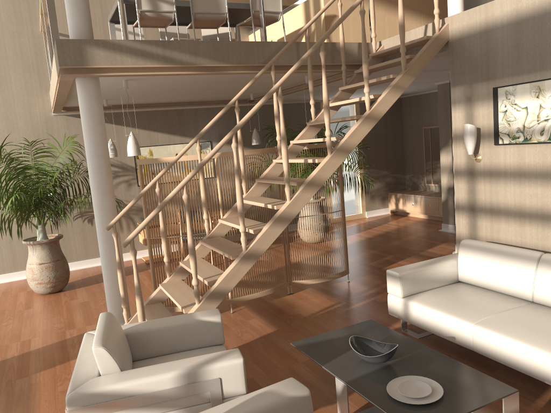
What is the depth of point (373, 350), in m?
2.905
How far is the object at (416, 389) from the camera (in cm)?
257.1
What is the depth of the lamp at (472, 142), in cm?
426.0
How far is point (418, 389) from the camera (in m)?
2.561
